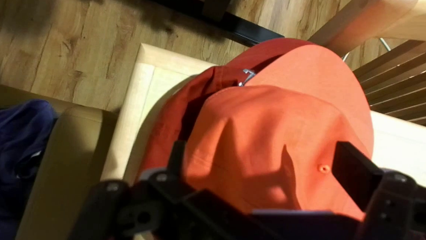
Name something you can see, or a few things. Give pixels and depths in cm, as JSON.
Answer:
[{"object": "darker red cap", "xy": [170, 118], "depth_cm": 25.3}]

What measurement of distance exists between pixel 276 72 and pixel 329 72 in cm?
7.0

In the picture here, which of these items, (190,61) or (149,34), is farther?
(149,34)

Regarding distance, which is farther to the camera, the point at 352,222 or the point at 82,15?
the point at 82,15

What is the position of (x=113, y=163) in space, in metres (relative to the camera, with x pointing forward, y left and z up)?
(0.292, 0.108, -0.047)

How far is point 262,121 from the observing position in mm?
200

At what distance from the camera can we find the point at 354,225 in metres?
0.090

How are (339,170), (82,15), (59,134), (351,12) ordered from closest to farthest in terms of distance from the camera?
1. (339,170)
2. (351,12)
3. (59,134)
4. (82,15)

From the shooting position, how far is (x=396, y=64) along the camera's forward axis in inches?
14.82

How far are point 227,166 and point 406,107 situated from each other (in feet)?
1.550

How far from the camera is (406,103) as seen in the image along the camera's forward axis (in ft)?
1.638

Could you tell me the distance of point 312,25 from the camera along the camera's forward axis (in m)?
1.194

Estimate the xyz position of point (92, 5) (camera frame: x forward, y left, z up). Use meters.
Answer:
(1.026, 0.457, 0.434)

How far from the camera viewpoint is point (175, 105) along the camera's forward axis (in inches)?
10.02

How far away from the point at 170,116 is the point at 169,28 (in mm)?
915

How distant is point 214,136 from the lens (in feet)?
0.675

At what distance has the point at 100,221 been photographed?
0.289 ft

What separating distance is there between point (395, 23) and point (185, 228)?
0.919ft
